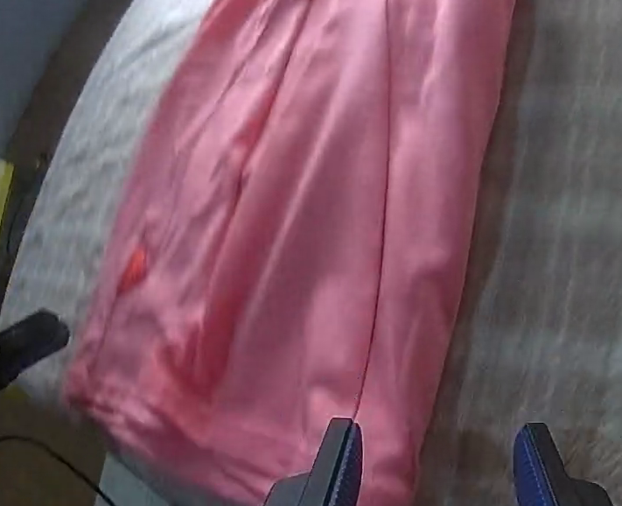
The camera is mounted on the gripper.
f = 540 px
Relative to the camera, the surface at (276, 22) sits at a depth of 27.3 cm.
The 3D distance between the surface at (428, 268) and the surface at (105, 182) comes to 28.2 cm.
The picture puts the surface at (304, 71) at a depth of 23.8 cm.
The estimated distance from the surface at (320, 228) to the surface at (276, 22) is 14.4 cm.
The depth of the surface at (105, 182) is 36.2 cm.
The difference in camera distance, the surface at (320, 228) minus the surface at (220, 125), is -7.1 cm.
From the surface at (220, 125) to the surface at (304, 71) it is 5.2 cm.
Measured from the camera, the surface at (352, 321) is 16.7 cm away.
